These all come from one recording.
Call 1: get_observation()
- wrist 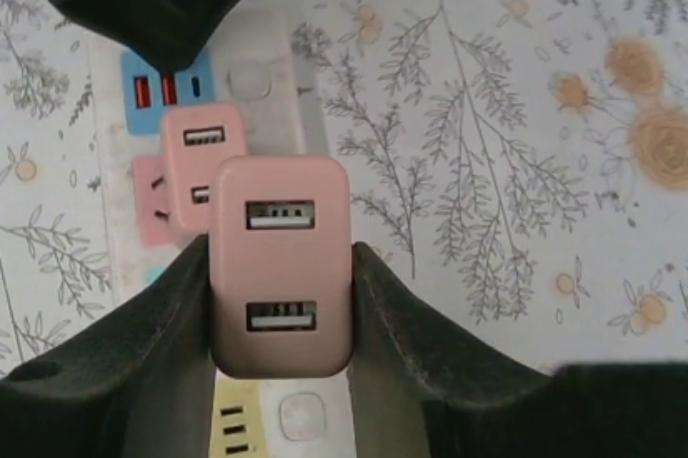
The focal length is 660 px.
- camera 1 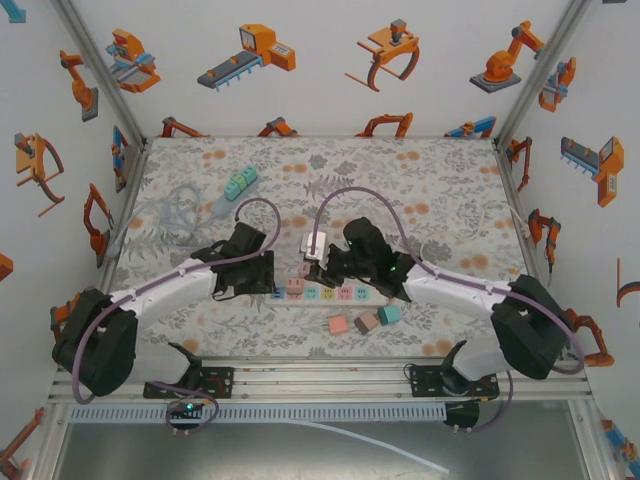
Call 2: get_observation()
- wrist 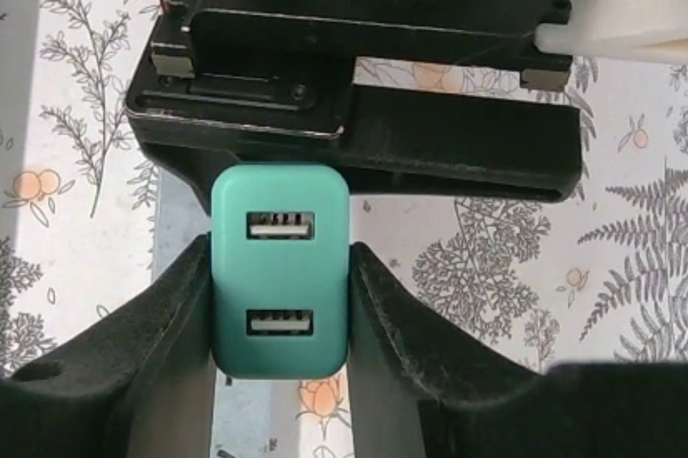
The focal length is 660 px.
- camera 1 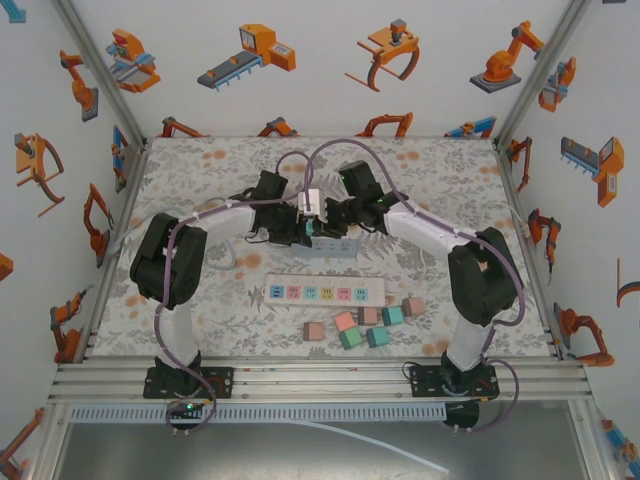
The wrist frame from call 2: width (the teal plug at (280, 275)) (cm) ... 2.5
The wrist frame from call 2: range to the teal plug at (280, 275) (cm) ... 11.8
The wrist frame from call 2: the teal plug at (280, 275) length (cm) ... 3.9
